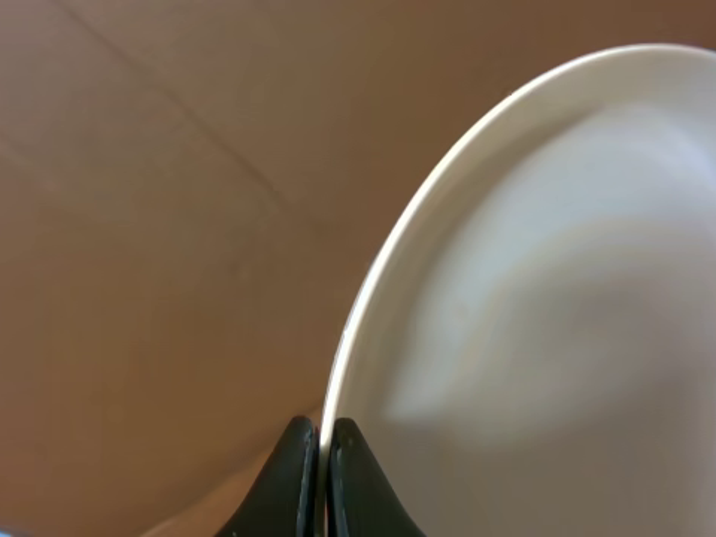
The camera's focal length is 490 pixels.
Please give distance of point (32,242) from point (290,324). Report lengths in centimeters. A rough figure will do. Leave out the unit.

30

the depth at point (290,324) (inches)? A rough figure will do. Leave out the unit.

24

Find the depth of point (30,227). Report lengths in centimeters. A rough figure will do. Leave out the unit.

48

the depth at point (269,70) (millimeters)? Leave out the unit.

448

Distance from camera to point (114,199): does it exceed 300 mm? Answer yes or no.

Yes

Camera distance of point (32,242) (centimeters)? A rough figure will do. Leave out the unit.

48

